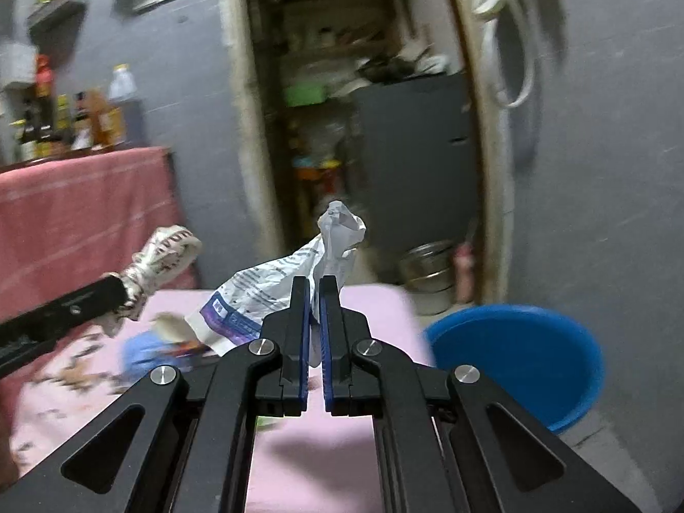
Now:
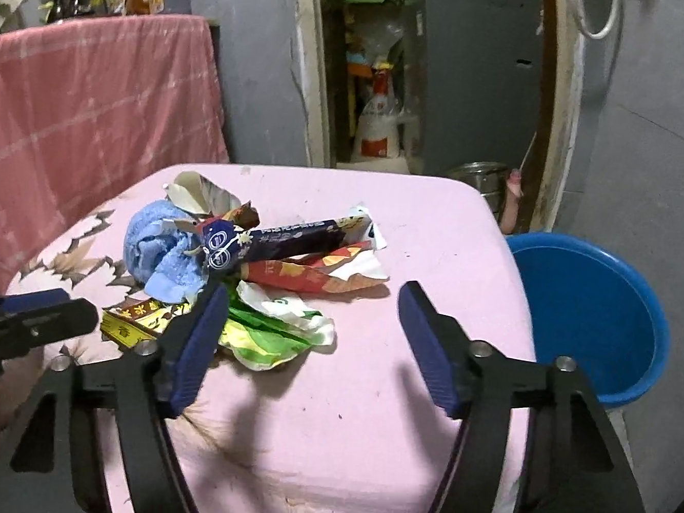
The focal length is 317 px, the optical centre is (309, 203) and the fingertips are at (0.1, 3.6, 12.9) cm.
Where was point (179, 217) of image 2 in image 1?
[163, 347]
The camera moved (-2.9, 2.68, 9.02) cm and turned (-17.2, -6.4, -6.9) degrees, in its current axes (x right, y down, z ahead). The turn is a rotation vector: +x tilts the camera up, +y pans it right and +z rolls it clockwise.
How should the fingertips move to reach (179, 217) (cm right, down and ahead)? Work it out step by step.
In image 1: (163, 347)
Lens distortion: too large to triangulate
Depth: about 19.9 cm
Right of the camera: about -8.7 cm
Down from the camera: about 0.9 cm
From the fingertips = (right, down, depth) - fingertips = (-8.7, 0.9, 19.9) - (0.1, 3.6, 12.9) = (-8.8, -2.7, 7.0) cm
If I closed now, would that point be between the fingertips? no
